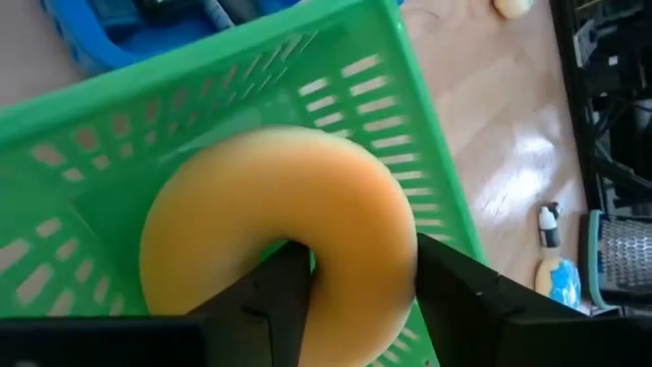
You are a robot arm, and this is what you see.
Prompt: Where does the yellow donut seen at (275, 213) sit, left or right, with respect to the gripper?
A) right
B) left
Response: B

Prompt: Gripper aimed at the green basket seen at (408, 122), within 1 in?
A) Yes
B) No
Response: B

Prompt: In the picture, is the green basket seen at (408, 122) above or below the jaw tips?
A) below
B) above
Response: B

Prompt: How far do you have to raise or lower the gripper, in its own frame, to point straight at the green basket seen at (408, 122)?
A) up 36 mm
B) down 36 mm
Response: A

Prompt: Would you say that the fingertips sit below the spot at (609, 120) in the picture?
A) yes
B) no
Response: A

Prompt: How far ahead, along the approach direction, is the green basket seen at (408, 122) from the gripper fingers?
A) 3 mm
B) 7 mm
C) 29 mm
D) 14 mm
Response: C

